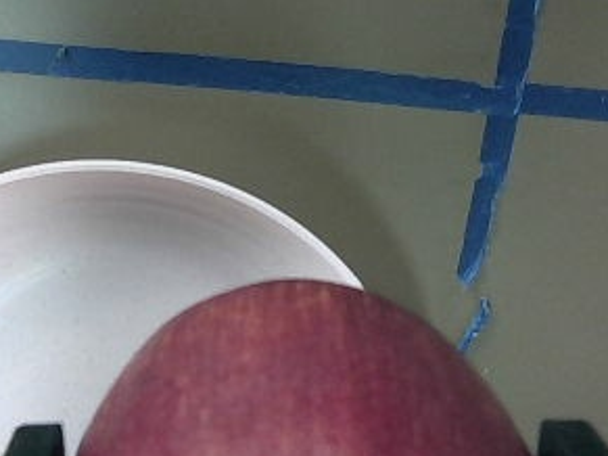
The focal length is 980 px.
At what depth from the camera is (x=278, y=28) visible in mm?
299

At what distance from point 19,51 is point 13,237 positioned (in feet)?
0.19

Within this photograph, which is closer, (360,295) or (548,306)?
(360,295)

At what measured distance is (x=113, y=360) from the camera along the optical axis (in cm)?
32.3

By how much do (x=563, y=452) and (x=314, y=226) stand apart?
0.18 m

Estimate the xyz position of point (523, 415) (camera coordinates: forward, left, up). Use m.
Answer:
(0.350, -0.077, -0.066)

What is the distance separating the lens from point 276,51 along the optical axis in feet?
0.99

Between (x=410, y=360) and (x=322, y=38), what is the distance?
18.6cm

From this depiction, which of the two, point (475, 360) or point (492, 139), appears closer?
point (492, 139)

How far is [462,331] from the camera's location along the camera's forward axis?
33.7 centimetres

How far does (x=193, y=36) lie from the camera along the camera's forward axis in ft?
0.98

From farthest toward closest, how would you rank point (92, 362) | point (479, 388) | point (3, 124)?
point (92, 362) > point (3, 124) > point (479, 388)

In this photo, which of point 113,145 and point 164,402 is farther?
point 113,145

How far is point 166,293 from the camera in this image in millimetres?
317

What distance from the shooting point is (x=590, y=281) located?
33.5cm

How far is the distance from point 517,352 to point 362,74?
0.367ft

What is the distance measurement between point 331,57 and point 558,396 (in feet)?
0.47

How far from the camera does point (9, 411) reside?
0.33 m

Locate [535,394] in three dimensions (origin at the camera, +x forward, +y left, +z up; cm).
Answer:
(34.8, -8.0, -5.8)

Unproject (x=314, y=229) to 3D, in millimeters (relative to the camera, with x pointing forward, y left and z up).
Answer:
(320, -3, 0)

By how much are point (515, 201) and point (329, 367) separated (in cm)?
21.0

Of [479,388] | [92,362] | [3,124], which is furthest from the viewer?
[92,362]

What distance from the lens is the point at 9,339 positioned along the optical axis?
12.56 inches
